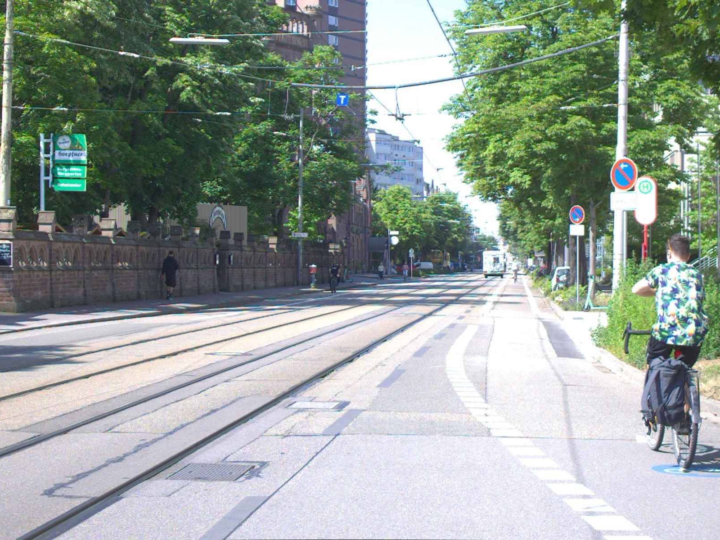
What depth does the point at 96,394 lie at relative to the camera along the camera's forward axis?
17243mm

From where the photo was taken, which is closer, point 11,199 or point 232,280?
point 11,199

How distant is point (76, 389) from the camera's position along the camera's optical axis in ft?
58.3

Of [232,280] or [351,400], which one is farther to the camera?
[232,280]

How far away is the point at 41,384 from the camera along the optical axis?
1888 cm

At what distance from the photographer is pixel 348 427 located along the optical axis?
45.5 ft

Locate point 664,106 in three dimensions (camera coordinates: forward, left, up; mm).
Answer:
(53131, -10466, 5585)

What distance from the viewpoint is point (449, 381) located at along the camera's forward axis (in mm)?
19347

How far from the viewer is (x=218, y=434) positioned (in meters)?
13.7

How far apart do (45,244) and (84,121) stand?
509 cm

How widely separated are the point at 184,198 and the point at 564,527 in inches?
2478

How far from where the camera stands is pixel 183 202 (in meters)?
70.0

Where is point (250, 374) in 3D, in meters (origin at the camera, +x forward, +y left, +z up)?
(20.36, 1.44, -1.38)

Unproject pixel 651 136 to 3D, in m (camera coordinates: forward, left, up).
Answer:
(48.82, -9.22, 4.21)

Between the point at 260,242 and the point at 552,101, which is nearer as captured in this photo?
the point at 552,101

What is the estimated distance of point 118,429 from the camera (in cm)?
1375

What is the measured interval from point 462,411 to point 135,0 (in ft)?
137

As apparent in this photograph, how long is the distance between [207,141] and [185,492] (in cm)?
6001

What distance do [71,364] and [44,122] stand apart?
3294cm

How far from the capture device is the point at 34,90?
46374 mm

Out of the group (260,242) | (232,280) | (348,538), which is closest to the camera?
(348,538)

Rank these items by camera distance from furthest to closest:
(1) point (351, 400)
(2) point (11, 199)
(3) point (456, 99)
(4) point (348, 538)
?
1. (3) point (456, 99)
2. (2) point (11, 199)
3. (1) point (351, 400)
4. (4) point (348, 538)

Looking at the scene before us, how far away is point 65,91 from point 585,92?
1684 cm
